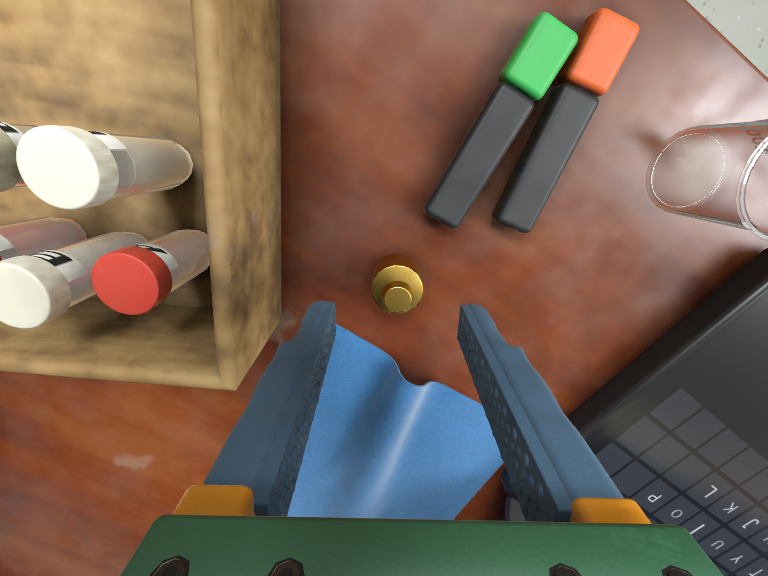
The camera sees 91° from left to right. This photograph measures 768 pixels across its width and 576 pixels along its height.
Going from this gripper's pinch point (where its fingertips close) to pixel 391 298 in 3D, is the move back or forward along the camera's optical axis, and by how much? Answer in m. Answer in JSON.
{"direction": "forward", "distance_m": 0.042}

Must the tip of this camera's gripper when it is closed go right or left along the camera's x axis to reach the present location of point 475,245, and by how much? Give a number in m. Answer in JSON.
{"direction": "right", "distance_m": 0.053}

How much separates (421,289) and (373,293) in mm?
29

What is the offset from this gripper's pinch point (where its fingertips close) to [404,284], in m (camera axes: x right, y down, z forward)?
(0.006, -0.016, 0.043)

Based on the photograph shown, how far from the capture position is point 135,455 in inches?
12.04

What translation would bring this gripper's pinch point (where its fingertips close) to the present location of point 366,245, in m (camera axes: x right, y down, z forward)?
(-0.017, -0.042, 0.075)

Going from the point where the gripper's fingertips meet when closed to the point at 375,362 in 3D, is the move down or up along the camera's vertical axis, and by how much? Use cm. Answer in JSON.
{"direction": "down", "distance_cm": 4.0}

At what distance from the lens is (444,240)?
241mm

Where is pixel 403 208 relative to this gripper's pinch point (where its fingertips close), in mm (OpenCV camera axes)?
(6, -64, 67)

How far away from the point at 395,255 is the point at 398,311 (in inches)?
1.71

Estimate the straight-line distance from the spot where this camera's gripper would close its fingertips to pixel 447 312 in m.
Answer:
0.099

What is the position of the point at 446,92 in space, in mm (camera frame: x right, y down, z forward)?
(35, -111, 212)

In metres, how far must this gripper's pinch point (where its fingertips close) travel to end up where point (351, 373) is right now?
0.122

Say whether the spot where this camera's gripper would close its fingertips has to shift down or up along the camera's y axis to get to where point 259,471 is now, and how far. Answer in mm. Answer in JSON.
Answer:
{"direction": "down", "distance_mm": 23}

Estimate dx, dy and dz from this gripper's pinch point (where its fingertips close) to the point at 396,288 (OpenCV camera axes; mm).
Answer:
(1, -14, 40)

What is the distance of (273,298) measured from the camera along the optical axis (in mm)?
236

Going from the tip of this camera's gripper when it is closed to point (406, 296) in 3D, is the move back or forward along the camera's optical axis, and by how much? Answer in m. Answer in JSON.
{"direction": "forward", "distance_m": 0.041}

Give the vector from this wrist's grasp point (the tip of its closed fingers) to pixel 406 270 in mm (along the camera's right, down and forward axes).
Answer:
(7, -25, 52)

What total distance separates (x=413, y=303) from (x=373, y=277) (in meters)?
0.029

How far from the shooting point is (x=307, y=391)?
0.106 metres
